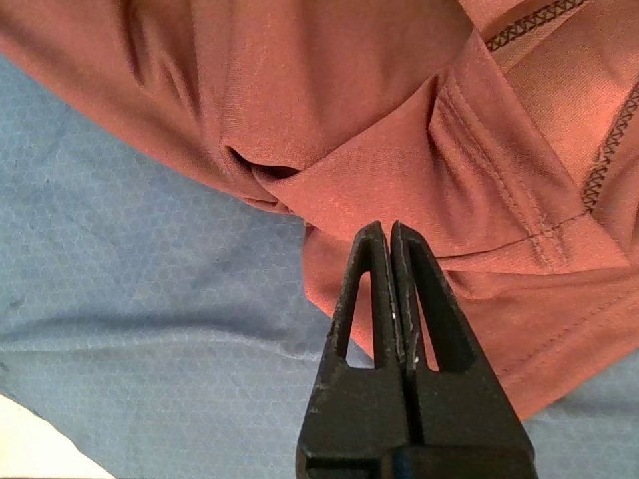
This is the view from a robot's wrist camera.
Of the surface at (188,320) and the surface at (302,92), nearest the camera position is the surface at (302,92).
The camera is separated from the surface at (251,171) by 0.180 m.
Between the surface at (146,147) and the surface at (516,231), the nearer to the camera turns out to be the surface at (516,231).
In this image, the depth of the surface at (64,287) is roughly 0.246 m.
